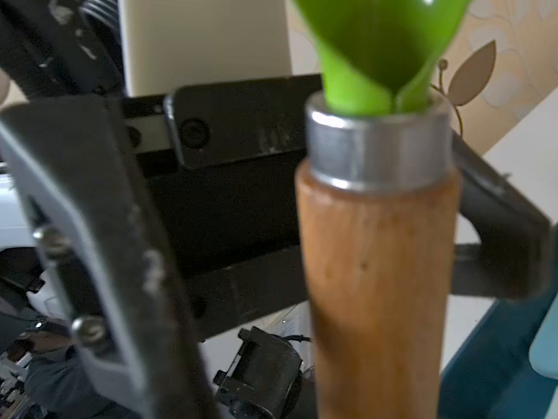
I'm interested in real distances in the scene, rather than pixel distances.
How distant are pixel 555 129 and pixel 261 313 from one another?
52.1 centimetres

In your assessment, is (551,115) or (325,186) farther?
(551,115)

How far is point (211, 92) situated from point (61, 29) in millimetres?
106

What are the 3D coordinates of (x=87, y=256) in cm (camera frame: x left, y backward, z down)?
(3.0, -7.4, 0.8)

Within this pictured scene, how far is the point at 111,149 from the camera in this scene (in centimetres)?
8.8

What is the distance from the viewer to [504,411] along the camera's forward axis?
0.946 feet

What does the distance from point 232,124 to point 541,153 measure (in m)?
0.49

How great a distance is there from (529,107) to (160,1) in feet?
2.23

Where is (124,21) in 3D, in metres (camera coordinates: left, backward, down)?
(0.039, -0.120, -0.047)

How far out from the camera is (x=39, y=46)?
0.18 metres

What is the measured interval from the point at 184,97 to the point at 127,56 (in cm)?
2.6

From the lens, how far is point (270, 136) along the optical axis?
115mm

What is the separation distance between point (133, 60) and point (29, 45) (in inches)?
3.40

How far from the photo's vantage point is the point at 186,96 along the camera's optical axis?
4.22 inches

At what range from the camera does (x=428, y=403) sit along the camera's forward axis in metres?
0.06

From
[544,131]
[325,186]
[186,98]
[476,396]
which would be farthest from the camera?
[544,131]

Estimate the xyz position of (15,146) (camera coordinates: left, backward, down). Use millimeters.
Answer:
(49, -90, -11)

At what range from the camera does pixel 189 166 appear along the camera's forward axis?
11.0 centimetres

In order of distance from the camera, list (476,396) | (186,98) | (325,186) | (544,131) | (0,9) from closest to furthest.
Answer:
(325,186) < (186,98) < (0,9) < (476,396) < (544,131)

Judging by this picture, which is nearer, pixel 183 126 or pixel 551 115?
pixel 183 126

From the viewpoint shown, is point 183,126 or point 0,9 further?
point 0,9

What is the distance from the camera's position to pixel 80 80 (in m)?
0.19

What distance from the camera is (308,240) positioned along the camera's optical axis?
2.38 inches
